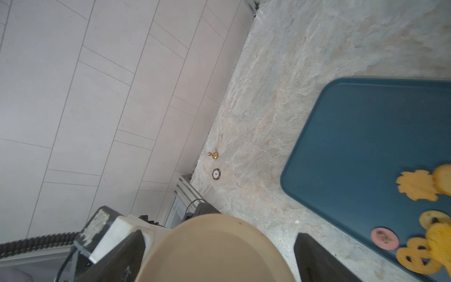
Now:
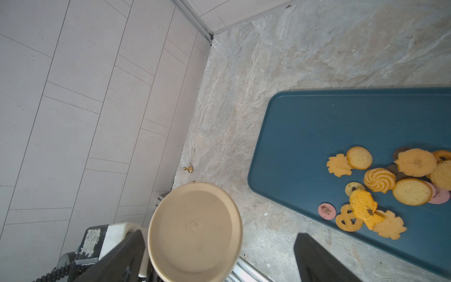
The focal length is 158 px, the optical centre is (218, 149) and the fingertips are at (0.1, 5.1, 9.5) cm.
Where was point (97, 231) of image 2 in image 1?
[106, 216]
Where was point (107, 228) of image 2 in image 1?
[115, 219]
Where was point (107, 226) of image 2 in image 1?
[116, 217]
